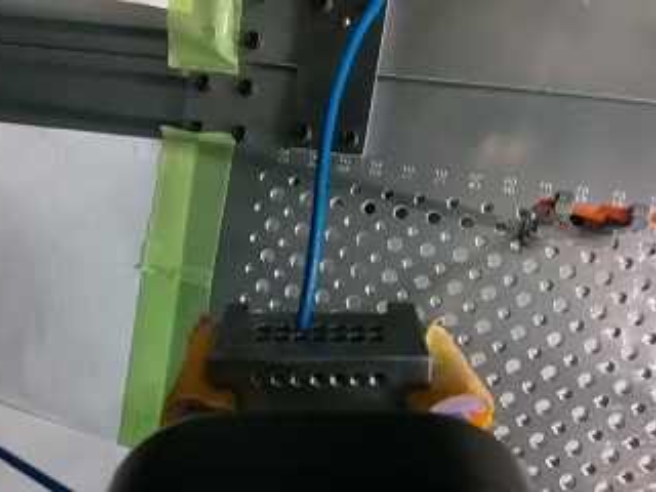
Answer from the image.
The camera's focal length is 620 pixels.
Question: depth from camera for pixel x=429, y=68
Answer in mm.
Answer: 382 millimeters

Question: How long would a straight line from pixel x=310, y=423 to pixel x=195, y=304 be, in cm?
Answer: 33.2 centimeters

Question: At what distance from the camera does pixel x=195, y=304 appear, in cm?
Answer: 40.5 centimeters

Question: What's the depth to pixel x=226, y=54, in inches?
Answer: 15.9 inches

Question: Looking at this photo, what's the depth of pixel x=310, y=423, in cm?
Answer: 8.4 centimeters

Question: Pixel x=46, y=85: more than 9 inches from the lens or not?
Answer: yes

